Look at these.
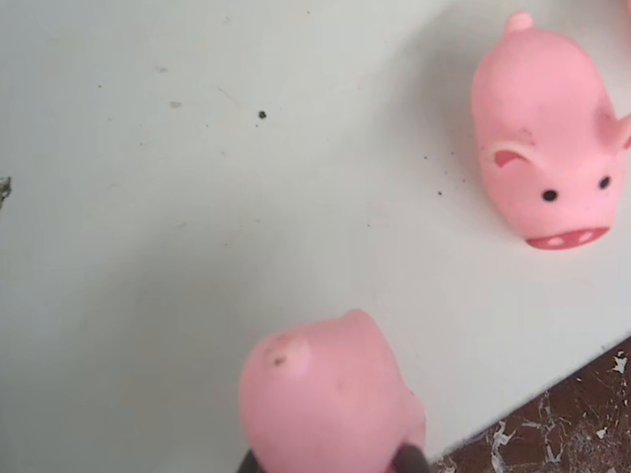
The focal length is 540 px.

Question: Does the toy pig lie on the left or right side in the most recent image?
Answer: right

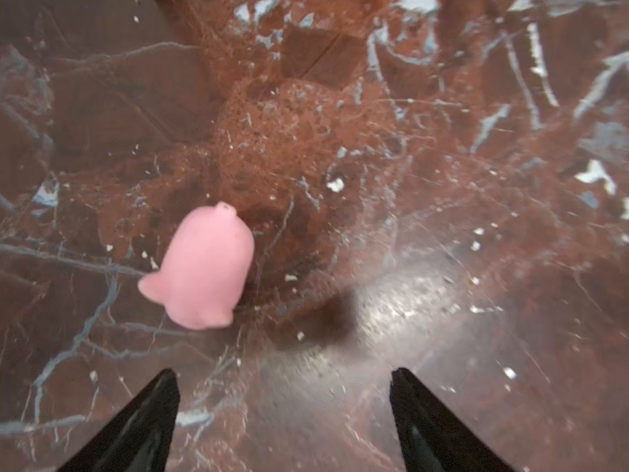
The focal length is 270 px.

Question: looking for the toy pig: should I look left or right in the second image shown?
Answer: left

